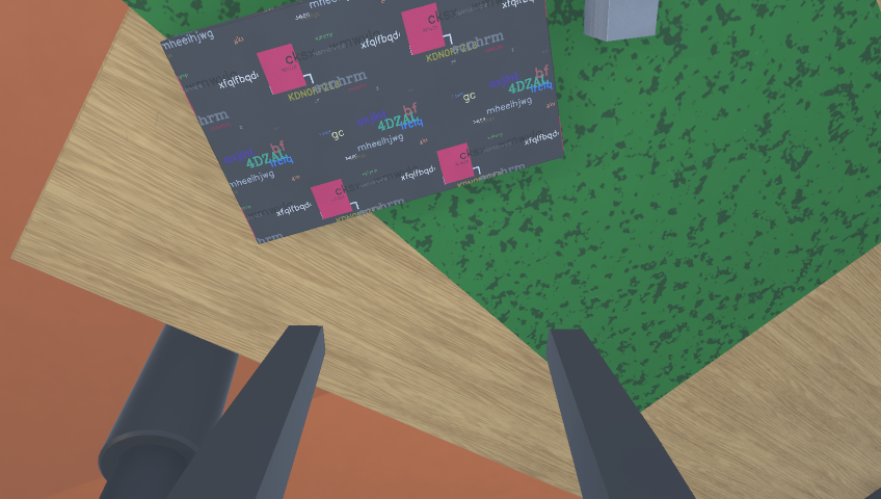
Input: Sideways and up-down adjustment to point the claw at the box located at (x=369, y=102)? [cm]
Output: Left: 4.4 cm, up: 0.6 cm.
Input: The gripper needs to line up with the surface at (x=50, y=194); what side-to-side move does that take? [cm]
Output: Left: 26.8 cm.
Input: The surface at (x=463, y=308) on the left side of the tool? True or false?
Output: False.
